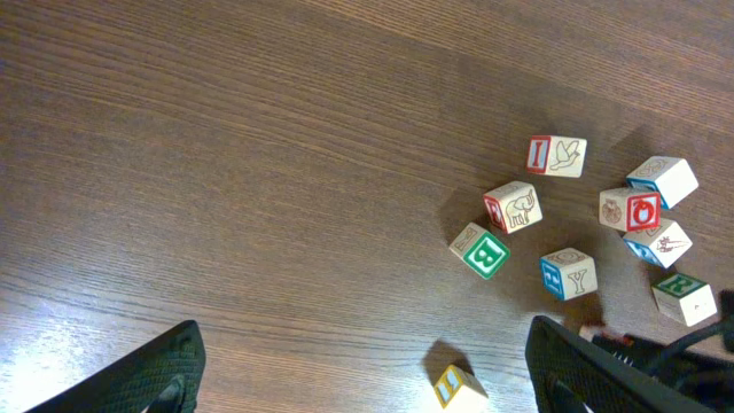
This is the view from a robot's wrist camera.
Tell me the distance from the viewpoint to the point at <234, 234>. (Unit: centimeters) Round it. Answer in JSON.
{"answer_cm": 30}

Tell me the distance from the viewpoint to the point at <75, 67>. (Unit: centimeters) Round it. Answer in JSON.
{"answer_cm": 26}

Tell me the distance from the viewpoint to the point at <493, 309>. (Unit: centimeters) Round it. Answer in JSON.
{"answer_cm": 34}

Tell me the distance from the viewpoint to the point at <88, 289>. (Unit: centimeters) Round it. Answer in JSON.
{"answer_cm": 29}

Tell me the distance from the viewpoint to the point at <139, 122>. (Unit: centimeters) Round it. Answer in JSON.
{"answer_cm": 27}

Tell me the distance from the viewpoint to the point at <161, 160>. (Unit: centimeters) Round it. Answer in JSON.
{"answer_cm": 28}

